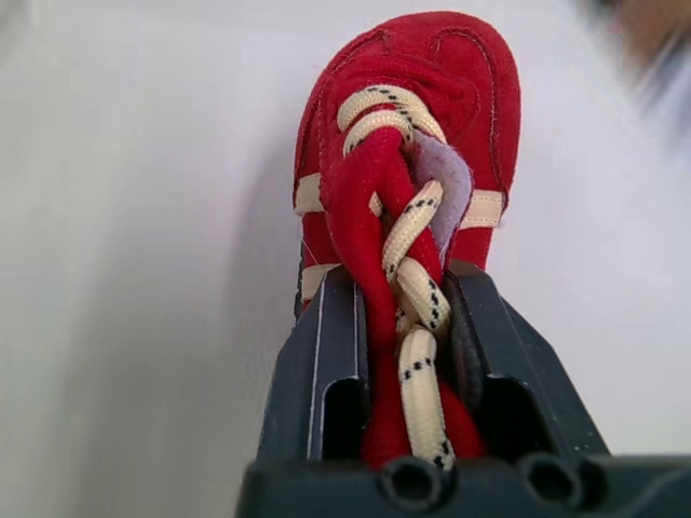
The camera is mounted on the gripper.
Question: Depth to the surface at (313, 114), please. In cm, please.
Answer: 11.3 centimeters

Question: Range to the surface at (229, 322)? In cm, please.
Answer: 15.2 centimeters

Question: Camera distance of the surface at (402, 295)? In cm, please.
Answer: 7.4 centimeters

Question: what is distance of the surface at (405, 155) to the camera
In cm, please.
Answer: 8.3 centimeters

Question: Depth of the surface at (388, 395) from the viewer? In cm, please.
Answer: 6.5 centimeters

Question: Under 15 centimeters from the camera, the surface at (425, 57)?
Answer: yes

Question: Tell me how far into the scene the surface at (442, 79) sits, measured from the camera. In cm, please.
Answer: 9.8 centimeters

